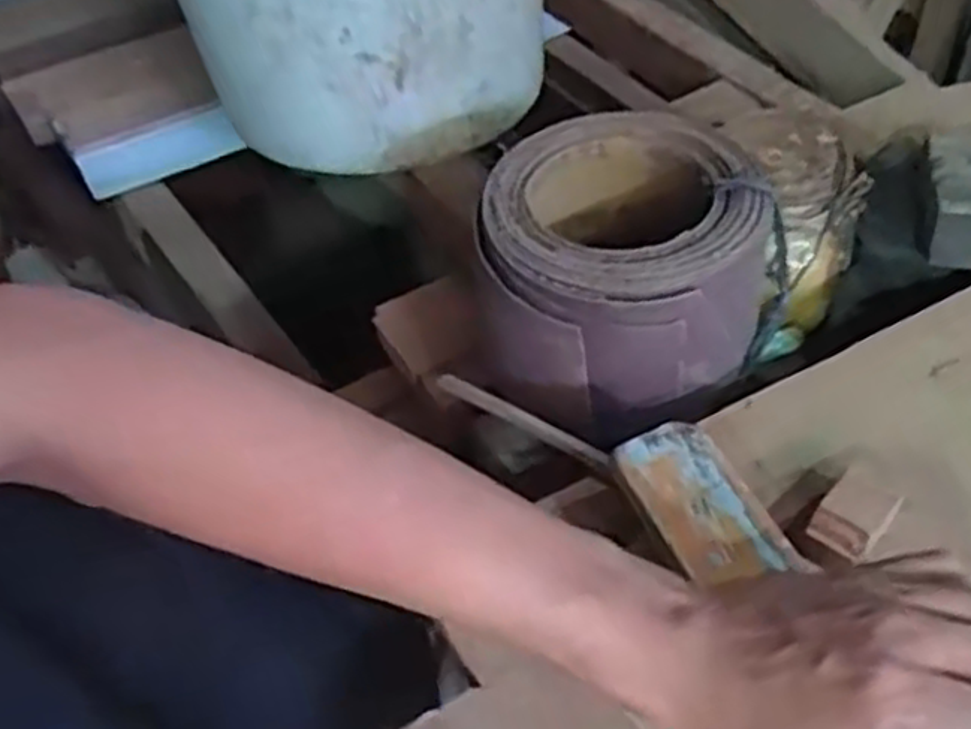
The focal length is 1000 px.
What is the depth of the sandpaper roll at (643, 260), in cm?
59.9
